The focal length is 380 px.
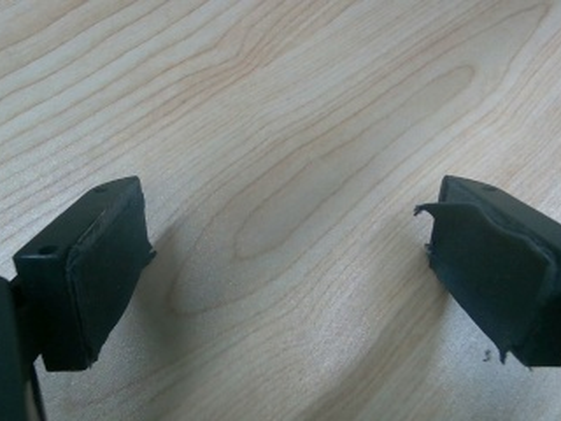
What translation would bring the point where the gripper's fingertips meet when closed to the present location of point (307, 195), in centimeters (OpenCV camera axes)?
(0.8, 0.0, 0.4)

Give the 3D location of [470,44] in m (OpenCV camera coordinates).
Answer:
(0.068, -0.059, 0.137)

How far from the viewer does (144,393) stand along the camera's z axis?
0.089 metres

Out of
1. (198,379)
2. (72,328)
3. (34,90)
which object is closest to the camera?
(72,328)

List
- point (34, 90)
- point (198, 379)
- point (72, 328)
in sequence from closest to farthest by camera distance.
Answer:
point (72, 328), point (198, 379), point (34, 90)

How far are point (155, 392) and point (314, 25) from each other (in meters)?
0.128

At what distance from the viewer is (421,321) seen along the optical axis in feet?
0.324

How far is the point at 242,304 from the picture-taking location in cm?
9.8

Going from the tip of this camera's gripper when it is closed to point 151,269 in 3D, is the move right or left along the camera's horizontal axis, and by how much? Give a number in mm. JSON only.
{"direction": "left", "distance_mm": 35}

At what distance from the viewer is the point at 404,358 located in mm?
95

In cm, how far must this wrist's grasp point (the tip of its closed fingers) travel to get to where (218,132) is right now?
3.0

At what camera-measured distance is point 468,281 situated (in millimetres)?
83

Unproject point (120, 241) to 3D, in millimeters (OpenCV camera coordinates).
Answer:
(-34, 6, 78)

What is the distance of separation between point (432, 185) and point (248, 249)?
0.058 meters

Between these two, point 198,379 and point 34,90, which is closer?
point 198,379

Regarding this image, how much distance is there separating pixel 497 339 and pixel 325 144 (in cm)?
6.8

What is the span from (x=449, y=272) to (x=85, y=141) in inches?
4.31

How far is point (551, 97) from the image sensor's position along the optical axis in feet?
0.425

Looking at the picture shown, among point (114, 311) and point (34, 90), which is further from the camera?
point (34, 90)

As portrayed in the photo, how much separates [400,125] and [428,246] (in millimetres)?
40

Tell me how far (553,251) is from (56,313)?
0.085 meters

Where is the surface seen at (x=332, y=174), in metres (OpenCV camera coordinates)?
(0.015, -0.011, 0.114)

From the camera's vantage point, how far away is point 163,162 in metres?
0.114

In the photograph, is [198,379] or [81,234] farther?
[198,379]

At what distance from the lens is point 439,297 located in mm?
101

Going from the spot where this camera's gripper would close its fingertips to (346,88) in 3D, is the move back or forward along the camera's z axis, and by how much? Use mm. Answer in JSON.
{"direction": "forward", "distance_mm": 19}

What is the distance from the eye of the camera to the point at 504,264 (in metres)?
0.073
